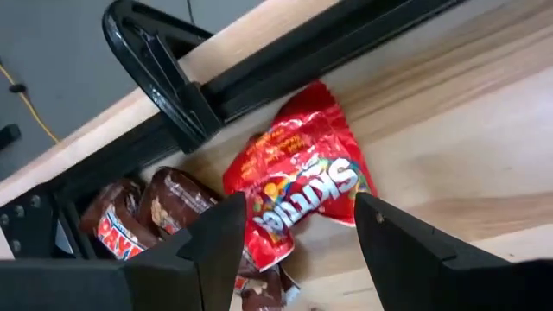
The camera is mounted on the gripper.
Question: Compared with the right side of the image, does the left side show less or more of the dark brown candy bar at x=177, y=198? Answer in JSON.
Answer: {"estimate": "more"}

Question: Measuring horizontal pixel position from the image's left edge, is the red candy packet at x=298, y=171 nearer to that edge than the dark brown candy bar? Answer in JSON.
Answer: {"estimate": "no"}

